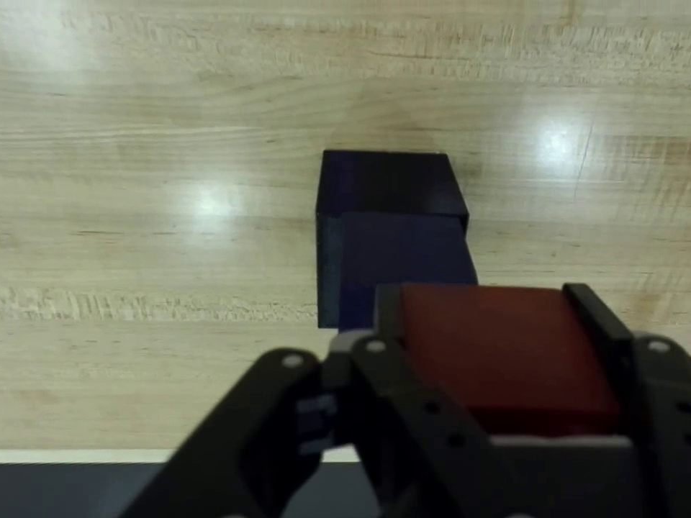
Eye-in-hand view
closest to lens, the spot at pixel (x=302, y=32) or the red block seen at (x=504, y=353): The red block seen at (x=504, y=353).
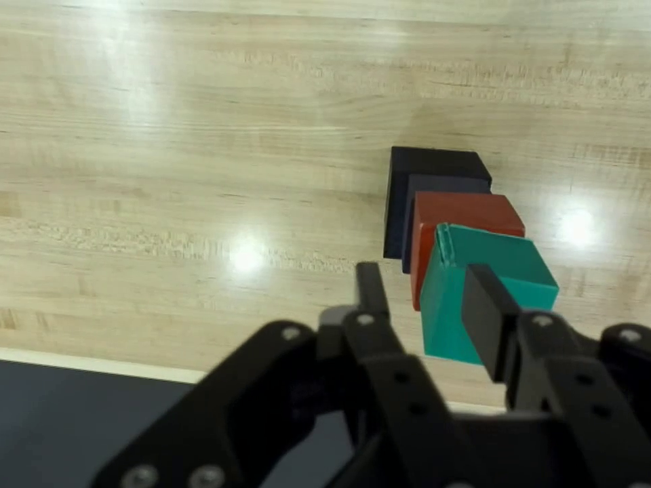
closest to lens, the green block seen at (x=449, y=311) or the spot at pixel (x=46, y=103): The green block seen at (x=449, y=311).
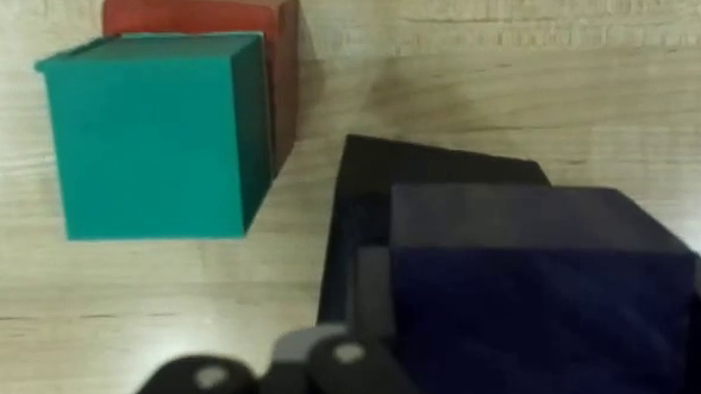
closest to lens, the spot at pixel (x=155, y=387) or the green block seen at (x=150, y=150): The spot at pixel (x=155, y=387).
